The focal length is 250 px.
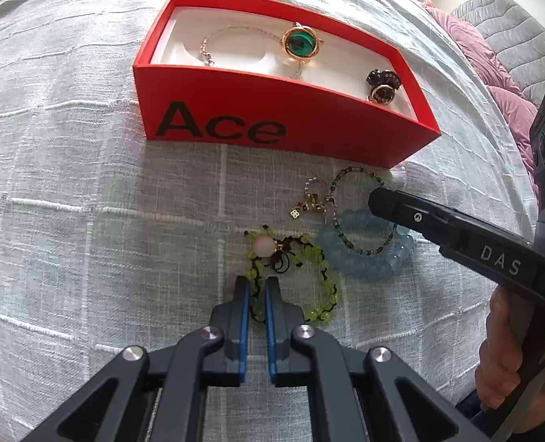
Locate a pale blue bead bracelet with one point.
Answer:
[367, 251]

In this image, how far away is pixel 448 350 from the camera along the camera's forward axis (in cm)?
16.1

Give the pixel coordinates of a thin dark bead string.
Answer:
[351, 211]

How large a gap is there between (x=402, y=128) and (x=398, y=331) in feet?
0.437

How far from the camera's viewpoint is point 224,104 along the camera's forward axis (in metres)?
0.107

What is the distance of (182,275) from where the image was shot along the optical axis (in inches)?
4.47

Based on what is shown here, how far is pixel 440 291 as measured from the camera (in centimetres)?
17.0

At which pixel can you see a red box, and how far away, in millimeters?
(226, 102), 106 millimeters

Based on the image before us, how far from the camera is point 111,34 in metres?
0.135

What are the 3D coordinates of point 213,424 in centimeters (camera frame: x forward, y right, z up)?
(9.5, -2.9, -10.7)

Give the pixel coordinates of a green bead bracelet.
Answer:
[291,275]

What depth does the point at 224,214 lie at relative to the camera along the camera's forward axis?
12.9cm

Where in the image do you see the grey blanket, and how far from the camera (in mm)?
(65, 211), 99 mm

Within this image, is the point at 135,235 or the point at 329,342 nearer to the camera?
the point at 329,342

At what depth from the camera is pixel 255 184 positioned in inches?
5.50

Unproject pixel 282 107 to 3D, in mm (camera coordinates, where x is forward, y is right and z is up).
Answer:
(112, 5, 55)

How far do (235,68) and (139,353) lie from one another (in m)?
0.138

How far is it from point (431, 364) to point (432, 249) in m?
0.100

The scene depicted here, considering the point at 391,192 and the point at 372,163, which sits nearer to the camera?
the point at 391,192

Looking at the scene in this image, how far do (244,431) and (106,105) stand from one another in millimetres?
212

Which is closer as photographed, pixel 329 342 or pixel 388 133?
pixel 329 342

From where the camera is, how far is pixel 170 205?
12.0 centimetres
